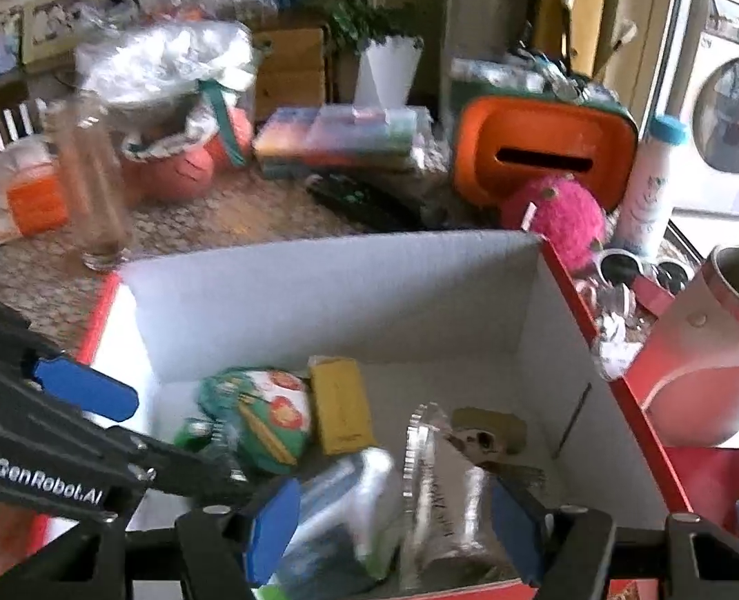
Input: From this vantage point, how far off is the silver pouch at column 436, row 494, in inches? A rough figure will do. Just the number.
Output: 9
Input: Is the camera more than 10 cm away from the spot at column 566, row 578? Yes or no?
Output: no
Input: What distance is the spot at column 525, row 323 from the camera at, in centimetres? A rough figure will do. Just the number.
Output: 36
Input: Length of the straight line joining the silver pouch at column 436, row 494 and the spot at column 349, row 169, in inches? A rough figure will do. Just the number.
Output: 17
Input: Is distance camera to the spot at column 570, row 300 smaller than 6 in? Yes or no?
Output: no
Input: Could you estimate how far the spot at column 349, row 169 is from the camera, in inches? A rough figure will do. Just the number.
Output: 24
